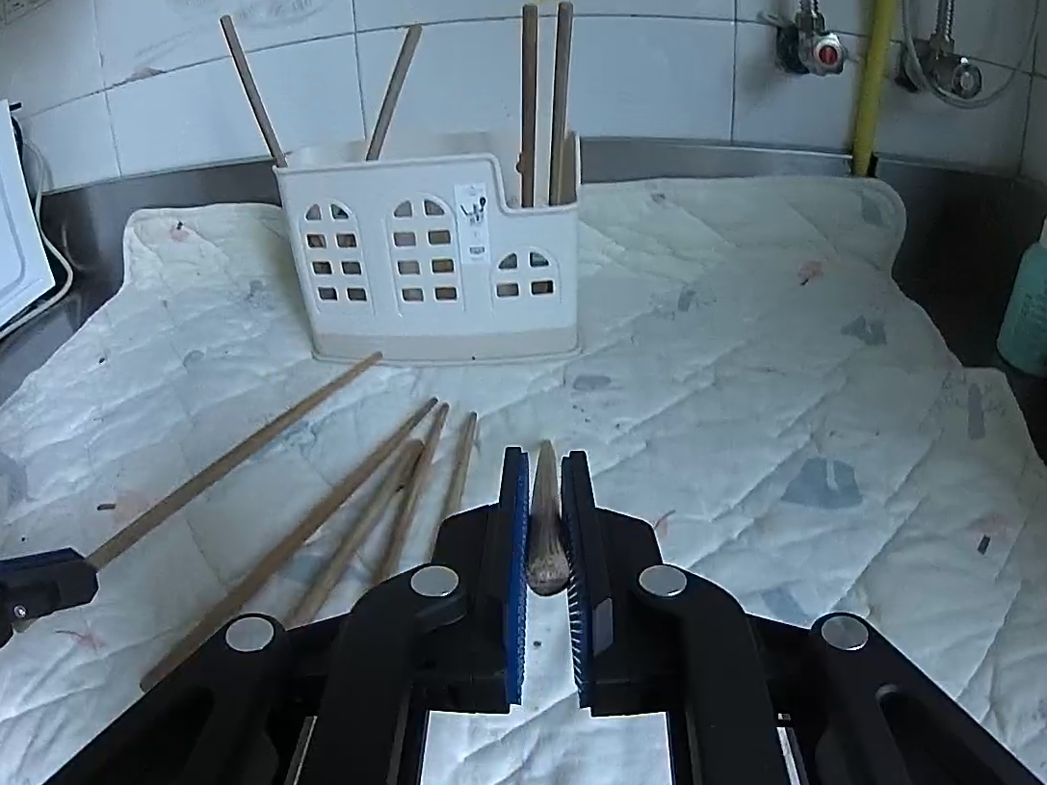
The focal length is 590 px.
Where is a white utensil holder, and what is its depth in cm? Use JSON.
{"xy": [418, 257], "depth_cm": 36.6}
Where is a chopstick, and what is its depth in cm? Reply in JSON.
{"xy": [385, 117], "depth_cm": 31.6}
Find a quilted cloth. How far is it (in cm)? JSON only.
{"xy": [755, 396], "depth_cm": 35.1}
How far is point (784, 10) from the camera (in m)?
0.42
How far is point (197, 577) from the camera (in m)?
0.24
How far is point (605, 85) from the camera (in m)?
0.48
